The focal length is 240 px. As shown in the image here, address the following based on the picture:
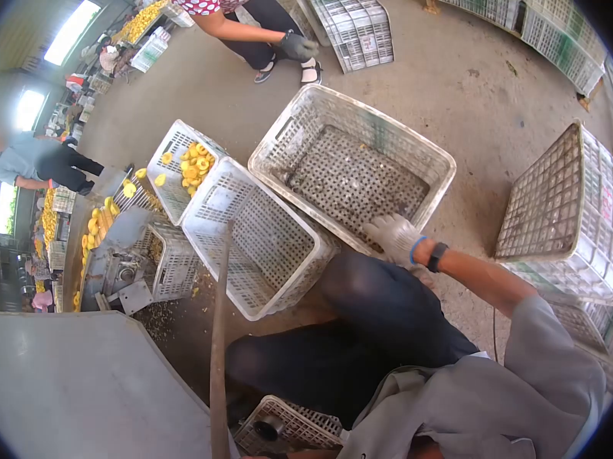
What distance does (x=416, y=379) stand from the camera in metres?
0.38

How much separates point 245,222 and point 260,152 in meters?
0.43

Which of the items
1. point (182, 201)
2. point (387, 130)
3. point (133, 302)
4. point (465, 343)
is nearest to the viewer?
point (465, 343)

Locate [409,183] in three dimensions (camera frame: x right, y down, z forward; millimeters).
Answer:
(383, -171, 802)

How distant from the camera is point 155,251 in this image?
4.237 feet

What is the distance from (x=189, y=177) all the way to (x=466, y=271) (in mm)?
1271

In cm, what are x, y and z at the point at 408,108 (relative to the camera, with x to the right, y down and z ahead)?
(44.5, -52.1, 85.4)

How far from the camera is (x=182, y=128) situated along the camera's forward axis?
1.08 metres

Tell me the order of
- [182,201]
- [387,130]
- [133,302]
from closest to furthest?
[387,130] < [133,302] < [182,201]

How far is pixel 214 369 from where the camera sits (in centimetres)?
31.2

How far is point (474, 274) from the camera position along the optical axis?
0.34 metres

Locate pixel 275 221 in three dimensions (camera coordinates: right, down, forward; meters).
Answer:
(-0.131, -0.034, 0.991)

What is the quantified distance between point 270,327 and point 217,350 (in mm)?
621

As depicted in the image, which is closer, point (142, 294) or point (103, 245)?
point (103, 245)

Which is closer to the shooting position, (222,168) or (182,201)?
(222,168)

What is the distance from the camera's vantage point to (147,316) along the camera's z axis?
1255mm

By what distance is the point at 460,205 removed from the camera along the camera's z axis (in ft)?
2.40

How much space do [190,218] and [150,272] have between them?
0.62 meters

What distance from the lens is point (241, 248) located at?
1.05 meters

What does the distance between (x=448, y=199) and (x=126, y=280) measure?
134.2 cm

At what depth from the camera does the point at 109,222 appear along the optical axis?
807 millimetres

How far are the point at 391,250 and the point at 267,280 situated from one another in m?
0.59
